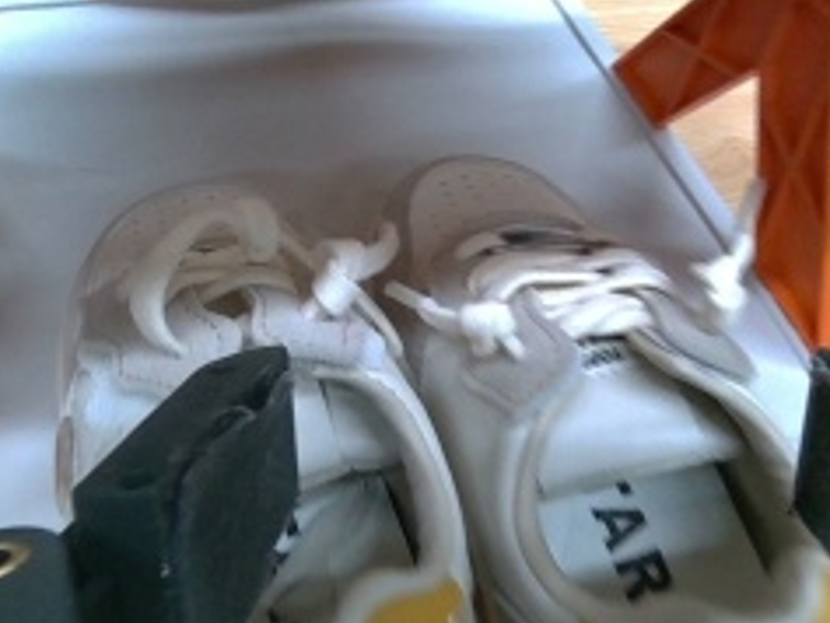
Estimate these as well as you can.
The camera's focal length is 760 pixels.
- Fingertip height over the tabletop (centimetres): 8
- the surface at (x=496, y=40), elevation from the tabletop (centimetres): 0
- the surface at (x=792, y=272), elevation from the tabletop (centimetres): 2
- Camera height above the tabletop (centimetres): 18
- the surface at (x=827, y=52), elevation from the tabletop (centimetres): 7
